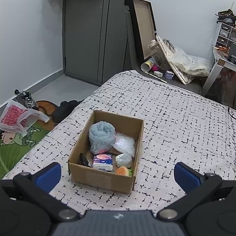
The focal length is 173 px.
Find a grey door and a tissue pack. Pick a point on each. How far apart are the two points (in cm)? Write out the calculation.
Grey door: pixel (97, 33), depth ≈ 140.9 cm
Tissue pack: pixel (103, 162), depth ≈ 43.1 cm
Gap in the image plane ≈ 92.3 cm
Depth gap = 140.9 - 43.1 = 97.8 cm
Straight-line distance = √(gap in the image plane² + depth gap²) = √(92.3² + 97.8²) = 134.5 cm
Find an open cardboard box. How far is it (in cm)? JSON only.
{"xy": [83, 172], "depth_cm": 37.5}
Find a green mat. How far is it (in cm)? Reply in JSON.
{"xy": [11, 144], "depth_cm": 102.1}
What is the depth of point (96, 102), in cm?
69.0
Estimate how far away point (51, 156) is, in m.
0.474
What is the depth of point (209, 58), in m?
1.096
